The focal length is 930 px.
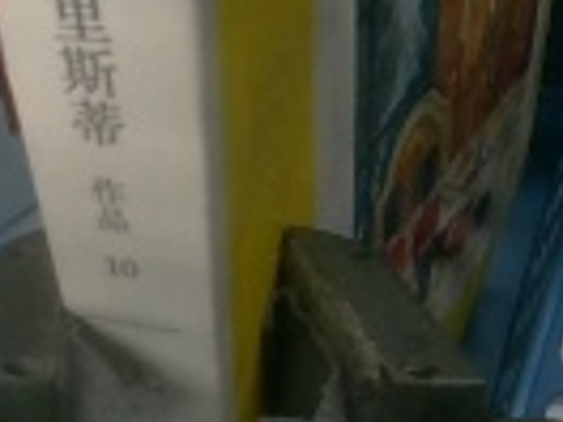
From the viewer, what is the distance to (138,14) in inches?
2.50

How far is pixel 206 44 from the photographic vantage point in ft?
0.212

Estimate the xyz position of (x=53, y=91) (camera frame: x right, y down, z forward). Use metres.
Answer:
(-0.017, -0.009, 0.069)

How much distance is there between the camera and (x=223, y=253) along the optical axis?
0.251 feet

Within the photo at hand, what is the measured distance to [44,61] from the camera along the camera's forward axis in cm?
6.7

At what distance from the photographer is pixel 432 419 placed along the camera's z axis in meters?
0.077

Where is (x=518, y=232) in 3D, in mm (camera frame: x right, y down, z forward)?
(65, 6, 281)

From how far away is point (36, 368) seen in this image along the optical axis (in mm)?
74

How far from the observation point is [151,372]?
0.086 m

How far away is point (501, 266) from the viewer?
0.897ft

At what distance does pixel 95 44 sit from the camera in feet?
0.215

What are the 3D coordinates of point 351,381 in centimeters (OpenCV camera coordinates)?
(0.6, 1.5, 8.1)
